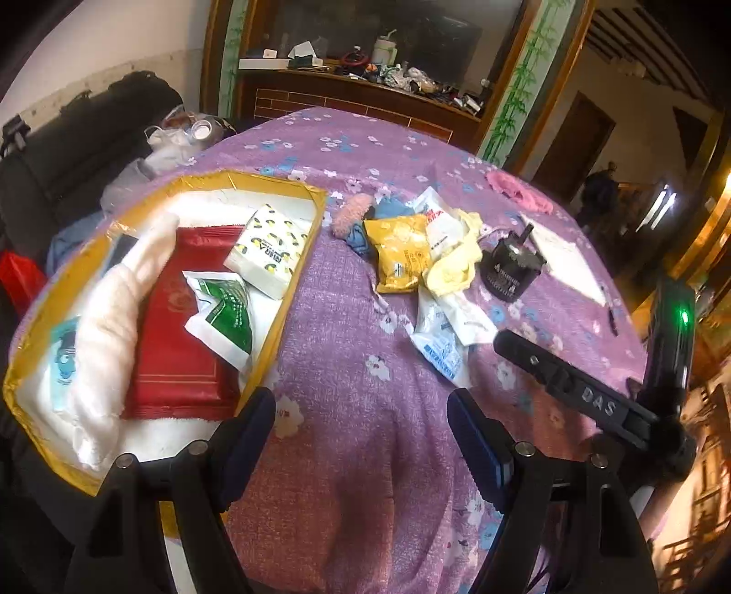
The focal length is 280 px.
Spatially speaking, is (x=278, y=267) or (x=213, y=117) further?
(x=213, y=117)

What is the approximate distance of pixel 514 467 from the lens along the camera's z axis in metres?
0.065

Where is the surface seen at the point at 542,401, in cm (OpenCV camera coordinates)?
(17.5, 8.3, 21.9)

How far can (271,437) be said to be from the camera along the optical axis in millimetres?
155

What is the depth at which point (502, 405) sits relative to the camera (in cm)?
20.7

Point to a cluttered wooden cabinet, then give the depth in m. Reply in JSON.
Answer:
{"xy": [366, 87], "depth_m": 0.933}

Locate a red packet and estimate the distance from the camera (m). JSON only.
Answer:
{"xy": [178, 334], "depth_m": 0.148}

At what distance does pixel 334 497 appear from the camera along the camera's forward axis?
0.136 meters

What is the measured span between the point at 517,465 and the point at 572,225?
2.771 feet

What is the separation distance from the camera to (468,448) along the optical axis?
0.087 meters

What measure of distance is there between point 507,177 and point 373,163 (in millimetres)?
405

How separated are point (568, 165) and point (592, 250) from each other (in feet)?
13.439

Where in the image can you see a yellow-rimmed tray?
(299, 256)

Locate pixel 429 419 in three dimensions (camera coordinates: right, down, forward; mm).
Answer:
(48, 73, 183)

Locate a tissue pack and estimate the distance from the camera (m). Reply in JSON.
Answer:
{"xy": [270, 249], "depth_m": 0.200}

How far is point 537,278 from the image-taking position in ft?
1.129

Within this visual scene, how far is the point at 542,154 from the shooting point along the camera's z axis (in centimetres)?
309.7

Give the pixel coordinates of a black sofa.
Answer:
(82, 137)

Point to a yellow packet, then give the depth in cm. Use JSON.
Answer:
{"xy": [400, 256], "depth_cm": 23.9}

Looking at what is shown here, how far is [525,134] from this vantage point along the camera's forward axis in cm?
100.2

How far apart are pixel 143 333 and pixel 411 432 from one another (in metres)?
0.188

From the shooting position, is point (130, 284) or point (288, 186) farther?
point (288, 186)

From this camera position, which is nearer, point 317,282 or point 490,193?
point 317,282
